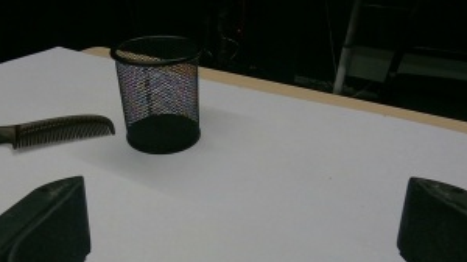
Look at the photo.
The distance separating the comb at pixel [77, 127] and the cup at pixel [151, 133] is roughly 108 mm.
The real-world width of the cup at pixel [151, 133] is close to 76 mm.
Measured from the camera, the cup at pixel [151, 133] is 341 mm away.
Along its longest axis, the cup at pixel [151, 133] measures 127 mm.
